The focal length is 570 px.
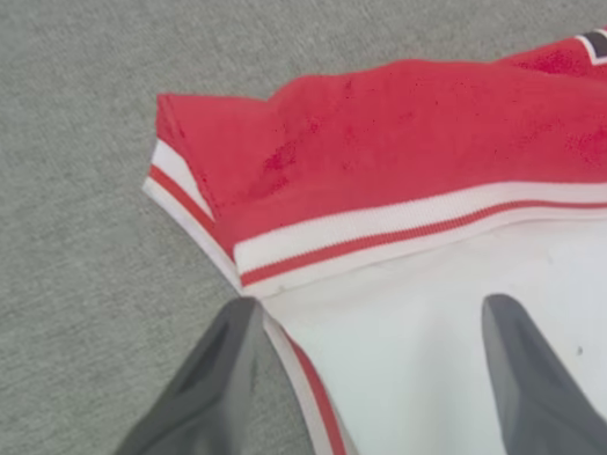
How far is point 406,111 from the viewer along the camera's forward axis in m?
0.183

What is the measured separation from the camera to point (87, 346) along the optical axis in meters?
0.172

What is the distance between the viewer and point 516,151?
0.181 m

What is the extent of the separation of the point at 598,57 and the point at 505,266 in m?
0.088

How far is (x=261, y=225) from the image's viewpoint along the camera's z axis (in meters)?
0.177

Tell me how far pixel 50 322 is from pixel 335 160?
0.097m

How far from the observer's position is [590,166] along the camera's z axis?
0.600 ft

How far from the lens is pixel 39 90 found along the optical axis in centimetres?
20.6

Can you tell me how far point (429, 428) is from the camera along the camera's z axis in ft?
0.507

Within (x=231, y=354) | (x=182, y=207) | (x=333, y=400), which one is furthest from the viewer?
(x=182, y=207)

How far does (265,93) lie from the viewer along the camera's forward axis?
20.2 centimetres

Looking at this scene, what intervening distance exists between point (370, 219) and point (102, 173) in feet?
0.282

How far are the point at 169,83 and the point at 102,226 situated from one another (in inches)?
2.15

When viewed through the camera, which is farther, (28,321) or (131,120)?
(131,120)

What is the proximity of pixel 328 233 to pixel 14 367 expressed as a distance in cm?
9.7

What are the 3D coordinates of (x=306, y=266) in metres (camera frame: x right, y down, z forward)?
(0.001, 0.012, 0.172)

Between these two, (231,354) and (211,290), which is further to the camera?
(211,290)

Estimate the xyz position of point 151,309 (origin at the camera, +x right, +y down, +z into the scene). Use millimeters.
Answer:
(-44, 25, 176)

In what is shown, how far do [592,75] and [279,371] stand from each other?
148mm

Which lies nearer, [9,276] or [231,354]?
[231,354]

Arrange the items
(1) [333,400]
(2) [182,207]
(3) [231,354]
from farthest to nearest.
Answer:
(2) [182,207] → (1) [333,400] → (3) [231,354]

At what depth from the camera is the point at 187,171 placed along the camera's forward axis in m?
0.183

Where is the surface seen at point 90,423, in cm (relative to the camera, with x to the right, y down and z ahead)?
(-5.9, 5.5, 16.5)
